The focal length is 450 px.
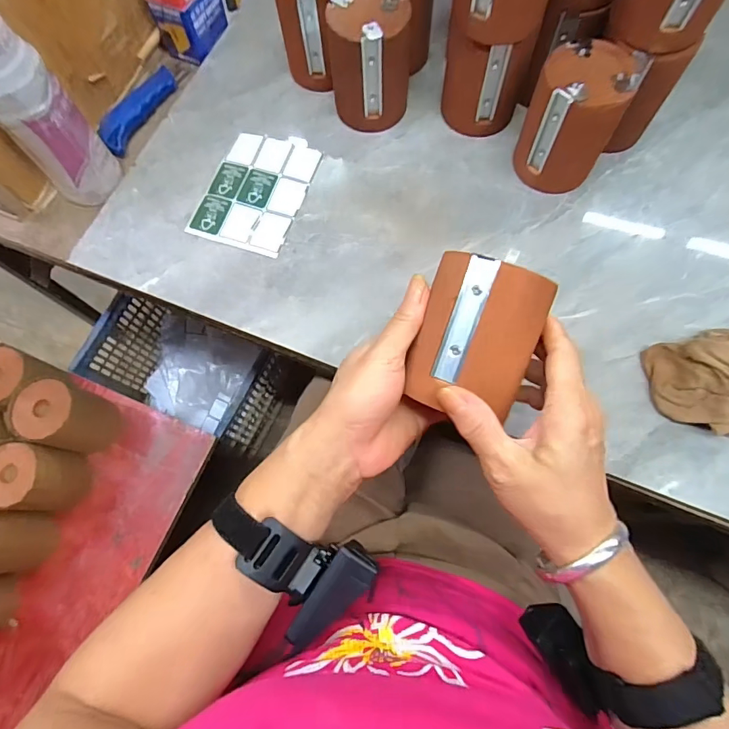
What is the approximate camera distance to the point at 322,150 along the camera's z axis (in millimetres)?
500

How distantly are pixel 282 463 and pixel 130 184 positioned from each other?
1.258 ft

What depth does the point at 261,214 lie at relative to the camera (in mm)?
476

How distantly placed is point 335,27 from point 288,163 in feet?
0.421

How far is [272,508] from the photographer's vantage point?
11.16 inches

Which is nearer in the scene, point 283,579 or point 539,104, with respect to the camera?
point 283,579

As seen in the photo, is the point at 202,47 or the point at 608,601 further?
the point at 202,47

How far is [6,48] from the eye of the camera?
1.218ft

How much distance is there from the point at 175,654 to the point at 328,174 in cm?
44.0

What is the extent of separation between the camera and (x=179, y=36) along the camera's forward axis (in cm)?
54.0

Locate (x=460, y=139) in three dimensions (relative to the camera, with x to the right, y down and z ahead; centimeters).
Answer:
(10.4, -24.2, 49.9)

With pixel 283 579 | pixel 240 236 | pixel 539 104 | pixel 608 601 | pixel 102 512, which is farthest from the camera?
pixel 102 512

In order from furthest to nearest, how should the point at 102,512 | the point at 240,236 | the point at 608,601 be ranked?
the point at 102,512 → the point at 240,236 → the point at 608,601

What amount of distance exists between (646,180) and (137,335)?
988 millimetres

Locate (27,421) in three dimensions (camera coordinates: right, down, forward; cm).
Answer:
(-42.6, 7.3, 57.6)

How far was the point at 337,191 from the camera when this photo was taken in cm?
48.2

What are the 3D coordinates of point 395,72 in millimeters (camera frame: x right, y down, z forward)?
(30, -284, 454)

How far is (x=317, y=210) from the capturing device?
47.7 centimetres

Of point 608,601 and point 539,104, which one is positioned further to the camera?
point 539,104

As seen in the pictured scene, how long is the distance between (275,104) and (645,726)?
0.624m

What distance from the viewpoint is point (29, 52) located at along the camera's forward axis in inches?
15.19

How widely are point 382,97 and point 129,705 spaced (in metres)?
0.528

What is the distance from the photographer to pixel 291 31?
1.603 feet
